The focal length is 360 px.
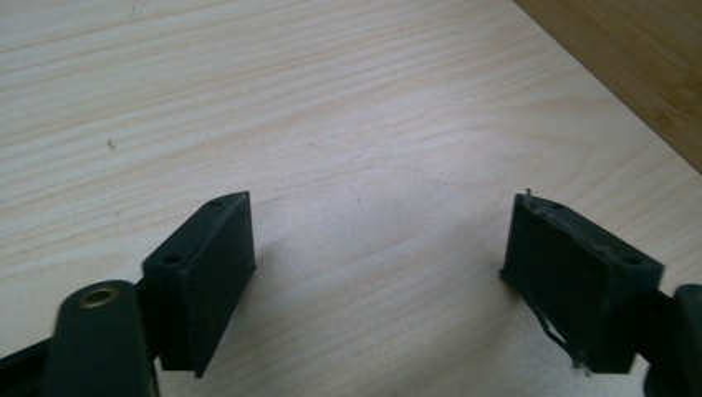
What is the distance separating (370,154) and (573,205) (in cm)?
6.7

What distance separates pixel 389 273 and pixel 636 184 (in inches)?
3.46

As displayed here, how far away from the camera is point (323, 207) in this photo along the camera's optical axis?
0.11 meters

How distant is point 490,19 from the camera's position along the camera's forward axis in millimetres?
159

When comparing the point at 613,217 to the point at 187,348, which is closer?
the point at 187,348

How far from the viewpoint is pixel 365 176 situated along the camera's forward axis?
11.8 cm

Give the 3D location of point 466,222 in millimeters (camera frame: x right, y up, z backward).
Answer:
(35, -7, -110)

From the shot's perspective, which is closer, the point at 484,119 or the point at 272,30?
the point at 484,119

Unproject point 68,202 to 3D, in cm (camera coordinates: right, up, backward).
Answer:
(-8.9, -0.1, -11.3)

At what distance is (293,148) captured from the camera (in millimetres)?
124

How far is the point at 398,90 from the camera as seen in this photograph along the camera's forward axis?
0.450 ft

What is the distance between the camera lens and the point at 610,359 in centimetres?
6.2

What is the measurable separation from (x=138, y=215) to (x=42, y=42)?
0.340 ft

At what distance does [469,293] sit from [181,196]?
9.2 centimetres

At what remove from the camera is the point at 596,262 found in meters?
0.06

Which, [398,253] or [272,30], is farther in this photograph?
[272,30]

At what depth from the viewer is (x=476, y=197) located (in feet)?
0.38
